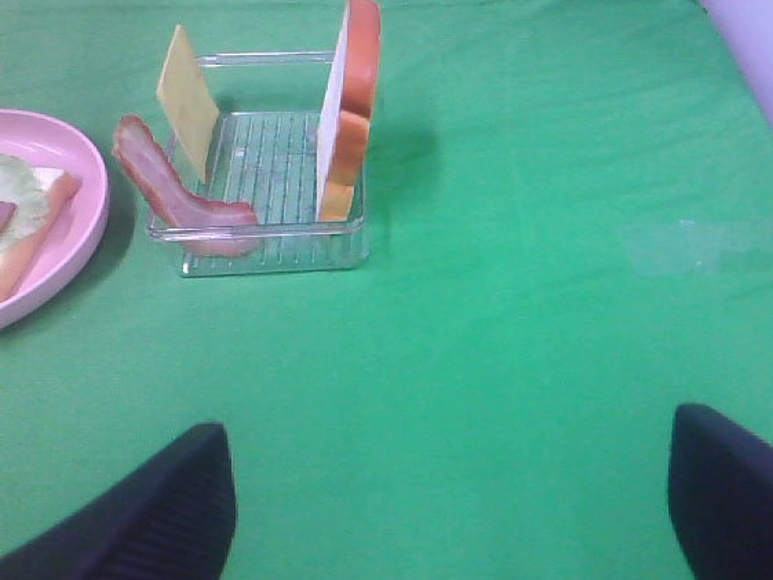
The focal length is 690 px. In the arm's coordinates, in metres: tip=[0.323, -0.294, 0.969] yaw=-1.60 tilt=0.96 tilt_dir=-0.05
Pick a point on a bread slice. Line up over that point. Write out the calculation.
Bread slice: at (347, 108)
Where the gripper would land: below the image
Offset right in the image ≈ -0.044 m
Offset up in the image ≈ 0.269 m
Image right, in the arm's axes = (cos(yaw), sin(yaw)) = (cos(-1.60), sin(-1.60)) = (-0.029, -1.000)
Image up, in the arm's axes = (-sin(yaw), cos(yaw)) = (1.000, -0.029)
Move = offset right · image right + offset up · image up = -0.044 · (-0.029, -1.000) + 0.269 · (1.000, -0.029) = (0.270, 0.036) m
Target = tip + move = (0.323, -0.294) + (0.270, 0.036) = (0.593, -0.258) m
Length of the move = √(0.270² + 0.036²) = 0.272 m
Lined up to begin with (within 0.02 m)? 0.272 ≥ 0.02, so no
